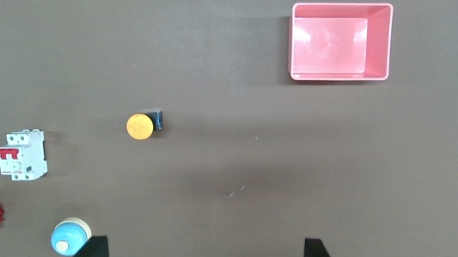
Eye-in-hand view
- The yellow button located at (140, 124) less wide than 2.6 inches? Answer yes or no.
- yes
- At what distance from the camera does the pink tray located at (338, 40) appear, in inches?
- Approximately 21.5 inches.
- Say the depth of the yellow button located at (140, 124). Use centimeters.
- The yellow button located at (140, 124) sits about 48.7 centimeters away.
